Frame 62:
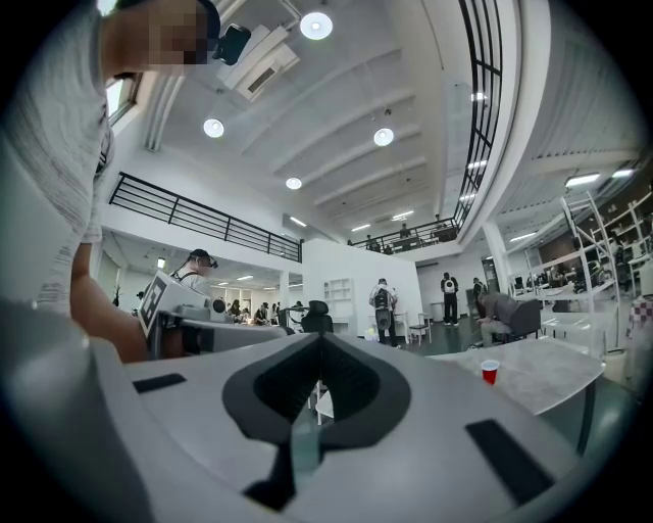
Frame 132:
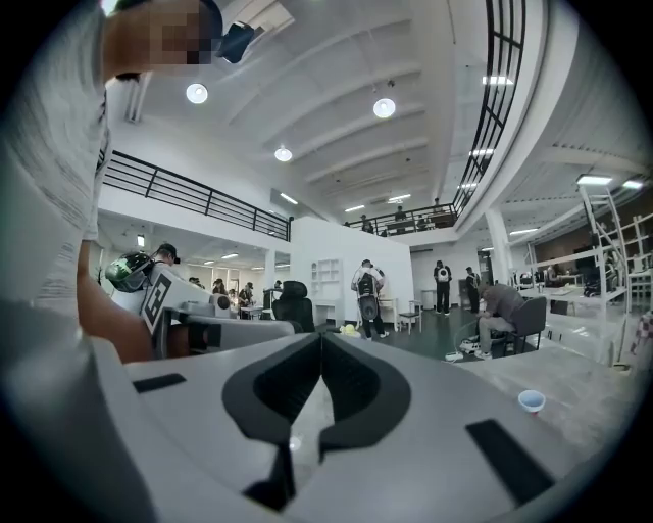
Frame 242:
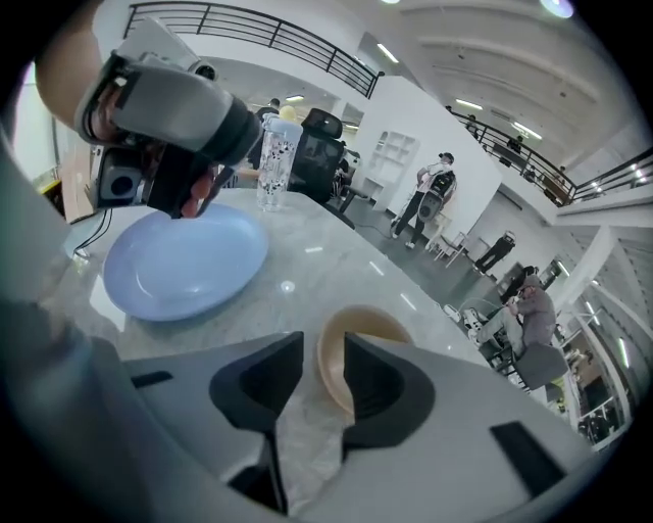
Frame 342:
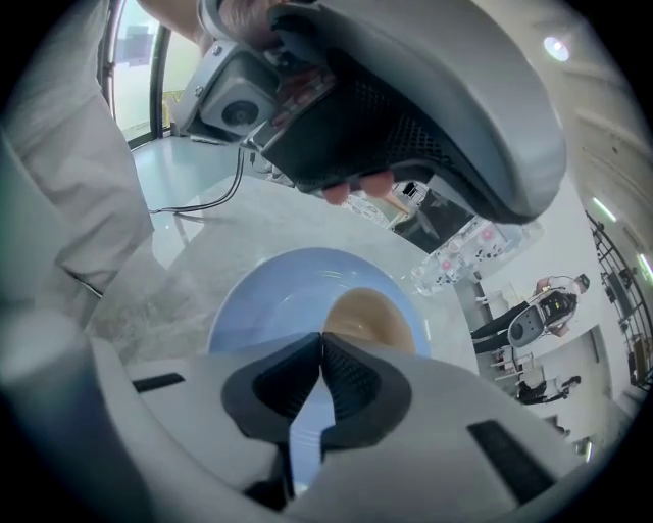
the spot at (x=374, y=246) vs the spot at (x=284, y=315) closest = spot at (x=284, y=315)
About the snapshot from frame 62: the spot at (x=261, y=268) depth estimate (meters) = 4.74
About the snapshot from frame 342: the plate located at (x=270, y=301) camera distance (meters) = 0.16
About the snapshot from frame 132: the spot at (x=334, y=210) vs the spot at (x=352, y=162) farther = spot at (x=334, y=210)
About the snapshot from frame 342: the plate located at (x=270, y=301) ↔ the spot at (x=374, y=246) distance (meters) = 0.24
